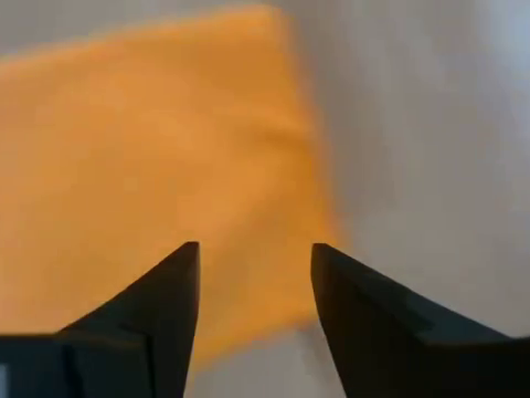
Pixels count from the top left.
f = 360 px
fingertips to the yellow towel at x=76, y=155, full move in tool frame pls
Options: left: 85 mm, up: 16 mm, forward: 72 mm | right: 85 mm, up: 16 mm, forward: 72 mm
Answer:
left: 85 mm, up: 16 mm, forward: 72 mm
